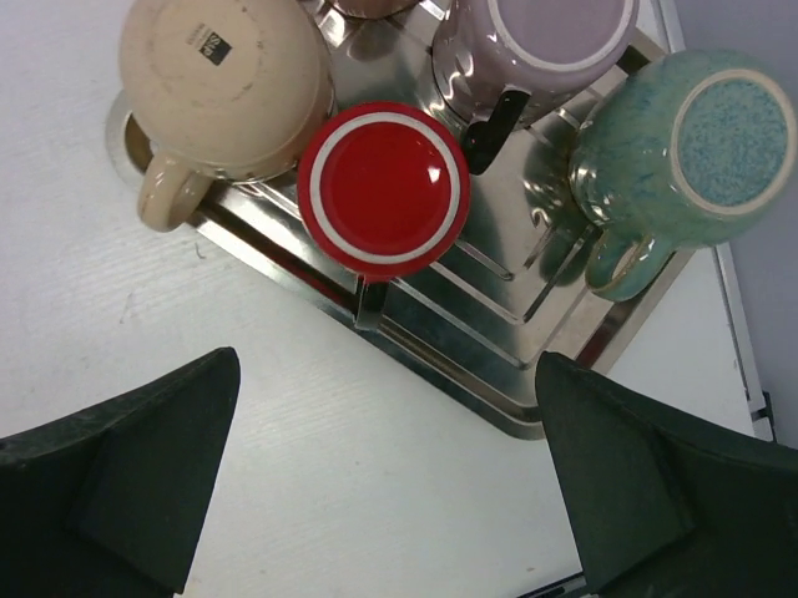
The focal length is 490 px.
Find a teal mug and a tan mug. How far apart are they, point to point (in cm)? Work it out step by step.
Teal mug: at (682, 158), depth ≈ 24.2 cm
Tan mug: at (228, 81), depth ≈ 21.2 cm
Difference in the image plane ≈ 21.7 cm
Depth difference = 24.2 - 21.2 = 3.0 cm
Straight-line distance = √(difference in the image plane² + depth difference²) = √(21.7² + 3.0²) = 21.9 cm
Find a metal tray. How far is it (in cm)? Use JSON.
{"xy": [469, 323], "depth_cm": 33.1}
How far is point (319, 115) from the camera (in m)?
0.244
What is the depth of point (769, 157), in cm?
24.7
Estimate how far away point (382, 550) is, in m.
0.346
